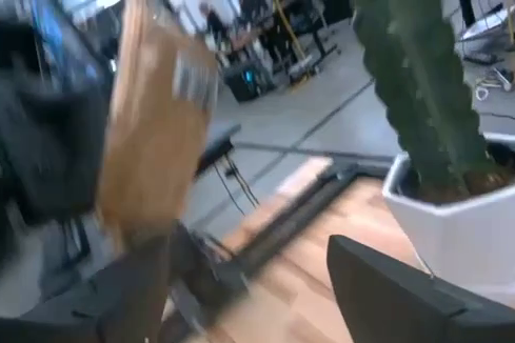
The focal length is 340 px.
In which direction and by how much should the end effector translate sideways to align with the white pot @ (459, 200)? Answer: right by 22.7 cm
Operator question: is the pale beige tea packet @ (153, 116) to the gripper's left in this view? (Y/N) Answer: Y
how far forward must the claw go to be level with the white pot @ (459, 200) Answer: 21.5 cm
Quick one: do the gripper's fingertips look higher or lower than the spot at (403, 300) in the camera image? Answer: higher
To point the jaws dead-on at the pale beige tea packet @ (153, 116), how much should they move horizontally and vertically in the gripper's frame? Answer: left by 3.1 cm, then up by 4.0 cm
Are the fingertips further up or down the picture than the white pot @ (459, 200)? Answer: down
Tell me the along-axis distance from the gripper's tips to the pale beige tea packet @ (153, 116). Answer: 1.3 cm
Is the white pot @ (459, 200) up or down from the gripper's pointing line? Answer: down
